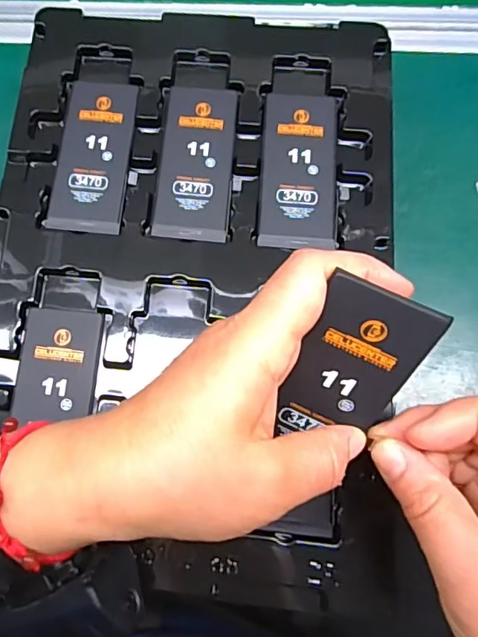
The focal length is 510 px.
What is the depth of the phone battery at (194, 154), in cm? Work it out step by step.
Edges: (201, 89), (188, 240)
Physical size ≈ 9.0 cm
Size in pixels = √((201 - 188)² + (240 - 89)²) = 152 px
Depth = focal length × physical size / size in pixels = 510 × 9.0 / 152 = 30.2 cm
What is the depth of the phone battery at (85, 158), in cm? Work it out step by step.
Edges: (103, 82), (81, 232)
Physical size ≈ 9.1 cm
Size in pixels = √((103 - 81)² + (232 - 82)²) = 152 px
Depth = focal length × physical size / size in pixels = 510 × 9.1 / 152 = 30.5 cm
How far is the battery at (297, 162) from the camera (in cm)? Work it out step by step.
Edges: (298, 94), (296, 248)
Physical size ≈ 9.1 cm
Size in pixels = √((298 - 296)² + (248 - 94)²) = 154 px
Depth = focal length × physical size / size in pixels = 510 × 9.1 / 154 = 30.1 cm
